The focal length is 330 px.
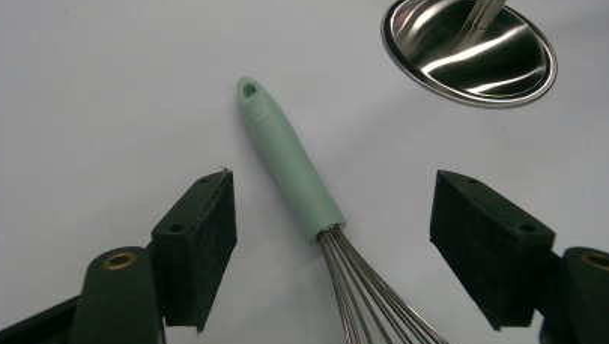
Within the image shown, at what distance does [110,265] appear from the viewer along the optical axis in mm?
66

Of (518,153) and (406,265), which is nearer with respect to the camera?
(406,265)

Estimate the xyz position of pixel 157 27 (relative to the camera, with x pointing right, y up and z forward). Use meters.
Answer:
(-0.119, 0.117, 0.262)

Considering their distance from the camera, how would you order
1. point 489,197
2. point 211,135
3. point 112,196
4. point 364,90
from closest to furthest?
1. point 489,197
2. point 112,196
3. point 211,135
4. point 364,90

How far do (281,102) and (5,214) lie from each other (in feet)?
0.574

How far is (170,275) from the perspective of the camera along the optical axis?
69mm

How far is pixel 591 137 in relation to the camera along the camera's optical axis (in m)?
0.238

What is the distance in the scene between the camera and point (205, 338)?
0.154 metres

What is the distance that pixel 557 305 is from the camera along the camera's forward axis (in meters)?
0.064

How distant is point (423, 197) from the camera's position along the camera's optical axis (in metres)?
0.203

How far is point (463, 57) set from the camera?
26.0cm

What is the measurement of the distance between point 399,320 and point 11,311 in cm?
18.9

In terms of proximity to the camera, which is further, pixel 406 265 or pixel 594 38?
pixel 594 38

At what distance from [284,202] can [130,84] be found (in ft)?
0.466

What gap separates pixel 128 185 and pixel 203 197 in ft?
0.433

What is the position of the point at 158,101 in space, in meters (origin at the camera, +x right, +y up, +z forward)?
(-0.101, 0.049, 0.224)

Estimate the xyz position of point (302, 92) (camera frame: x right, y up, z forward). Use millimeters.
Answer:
(-1, 58, 238)

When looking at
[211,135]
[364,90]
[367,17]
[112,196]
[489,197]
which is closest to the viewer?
[489,197]

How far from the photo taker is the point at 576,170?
222 millimetres

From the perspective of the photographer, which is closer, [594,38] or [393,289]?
[393,289]

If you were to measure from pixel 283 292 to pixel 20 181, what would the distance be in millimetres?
166

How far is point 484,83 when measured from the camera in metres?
0.251

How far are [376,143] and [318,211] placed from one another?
81 mm
